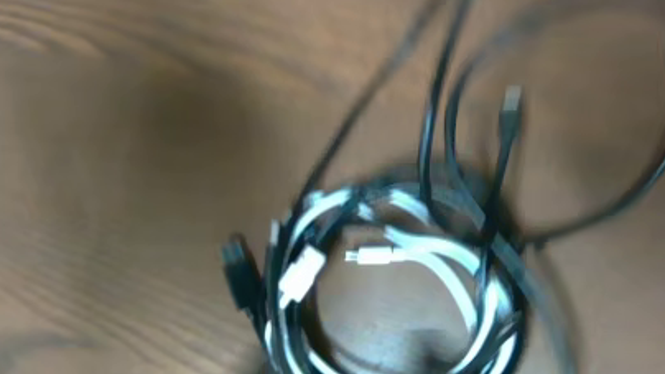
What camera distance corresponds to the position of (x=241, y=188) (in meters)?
0.317

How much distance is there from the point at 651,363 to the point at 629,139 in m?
0.102

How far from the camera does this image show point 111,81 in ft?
1.194

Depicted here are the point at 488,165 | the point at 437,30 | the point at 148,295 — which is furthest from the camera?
the point at 148,295

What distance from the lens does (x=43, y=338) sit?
1.137 ft

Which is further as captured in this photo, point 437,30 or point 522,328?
point 437,30

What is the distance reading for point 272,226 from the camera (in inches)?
12.05

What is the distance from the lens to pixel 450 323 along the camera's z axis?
265mm

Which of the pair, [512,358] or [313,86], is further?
[313,86]

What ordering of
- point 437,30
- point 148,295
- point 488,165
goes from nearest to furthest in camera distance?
point 488,165
point 437,30
point 148,295

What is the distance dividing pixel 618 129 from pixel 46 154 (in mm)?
356

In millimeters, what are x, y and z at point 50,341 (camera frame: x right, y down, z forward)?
(-183, 101, 345)

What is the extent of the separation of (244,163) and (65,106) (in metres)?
0.152

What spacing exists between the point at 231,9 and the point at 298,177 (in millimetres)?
122

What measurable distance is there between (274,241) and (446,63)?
13.6 centimetres

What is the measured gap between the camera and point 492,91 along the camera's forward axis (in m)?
0.277

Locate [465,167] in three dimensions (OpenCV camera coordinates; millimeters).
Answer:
(68, -10, 275)

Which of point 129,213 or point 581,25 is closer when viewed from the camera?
point 581,25

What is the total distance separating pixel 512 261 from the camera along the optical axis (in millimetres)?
258

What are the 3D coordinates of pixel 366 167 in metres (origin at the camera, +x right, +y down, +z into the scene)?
(0.019, -0.011, 0.293)

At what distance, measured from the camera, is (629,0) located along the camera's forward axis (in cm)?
26.2

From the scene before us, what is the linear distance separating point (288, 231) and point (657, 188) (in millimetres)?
183

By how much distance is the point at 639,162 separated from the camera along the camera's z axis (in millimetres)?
249
